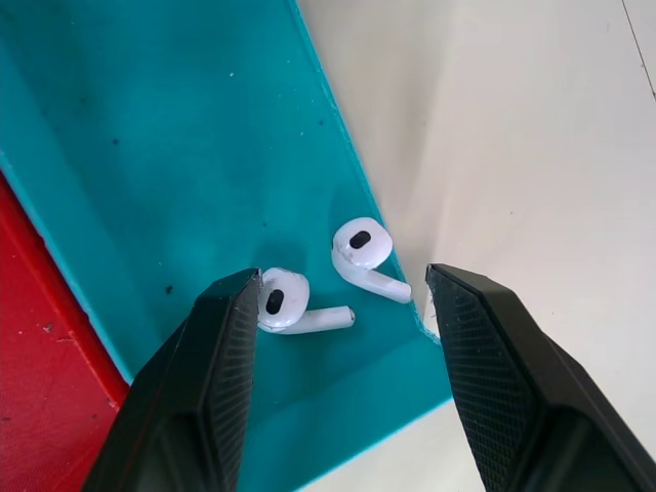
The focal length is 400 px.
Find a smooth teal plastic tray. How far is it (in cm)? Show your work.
Location: (178, 156)
Edges: (66, 278), (356, 156)
Apparent size = √((356 - 66)² + (278 - 156)²) = 315 px
True size ≈ 9.0 cm
Distance from the camera = focal length · true size / apparent size = 400 · 9.0 / 315 = 11.4 cm
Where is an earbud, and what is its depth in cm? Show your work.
Location: (361, 243)
Edges: (350, 221), (379, 294)
Apparent size = √((379 - 350)² + (294 - 221)²) = 79 px
True size ≈ 2.5 cm
Distance from the camera = focal length · true size / apparent size = 400 · 2.5 / 79 = 12.7 cm
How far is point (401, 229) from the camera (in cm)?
14.0
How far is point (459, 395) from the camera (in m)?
0.085
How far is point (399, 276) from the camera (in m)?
0.138
